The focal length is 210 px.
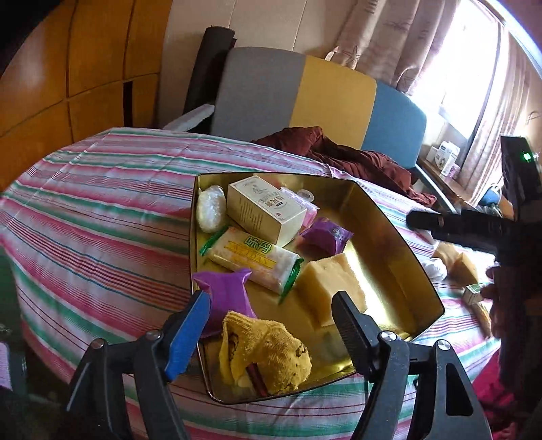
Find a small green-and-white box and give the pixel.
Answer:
[474,293]

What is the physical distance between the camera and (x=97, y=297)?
167 millimetres

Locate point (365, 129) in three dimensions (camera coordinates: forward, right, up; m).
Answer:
(0.854, 0.472, 0.535)

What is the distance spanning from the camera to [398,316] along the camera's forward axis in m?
0.23

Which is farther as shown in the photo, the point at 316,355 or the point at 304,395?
the point at 316,355

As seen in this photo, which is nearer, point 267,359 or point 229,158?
point 267,359

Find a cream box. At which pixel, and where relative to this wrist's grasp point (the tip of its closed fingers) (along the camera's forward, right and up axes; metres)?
(266, 210), offset (0.111, -0.004, 0.066)

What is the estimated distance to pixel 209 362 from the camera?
157mm

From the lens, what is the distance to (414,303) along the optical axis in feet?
0.75

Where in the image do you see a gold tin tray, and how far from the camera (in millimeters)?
[400,237], 261 millimeters

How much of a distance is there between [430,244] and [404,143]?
2.593ft

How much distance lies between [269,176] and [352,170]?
0.38m

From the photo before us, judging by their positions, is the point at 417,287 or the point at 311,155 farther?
the point at 311,155

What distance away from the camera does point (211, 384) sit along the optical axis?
0.14m

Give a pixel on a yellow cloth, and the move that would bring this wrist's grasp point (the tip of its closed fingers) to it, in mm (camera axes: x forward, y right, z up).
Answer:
(268, 352), offset (-3, -1, -45)

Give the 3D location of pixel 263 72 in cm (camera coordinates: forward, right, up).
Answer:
(74.9, -2.8, 77.0)

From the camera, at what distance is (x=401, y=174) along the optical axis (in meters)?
0.60

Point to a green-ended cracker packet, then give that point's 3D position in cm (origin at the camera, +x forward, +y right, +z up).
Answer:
(251, 259), at (22.4, -2.0, -2.4)

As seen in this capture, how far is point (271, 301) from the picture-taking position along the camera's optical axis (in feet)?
0.71

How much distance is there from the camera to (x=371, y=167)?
0.58m

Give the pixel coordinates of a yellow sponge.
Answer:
[334, 288]

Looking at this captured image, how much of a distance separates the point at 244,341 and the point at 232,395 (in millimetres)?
61

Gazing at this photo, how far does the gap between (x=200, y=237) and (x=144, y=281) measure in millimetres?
90
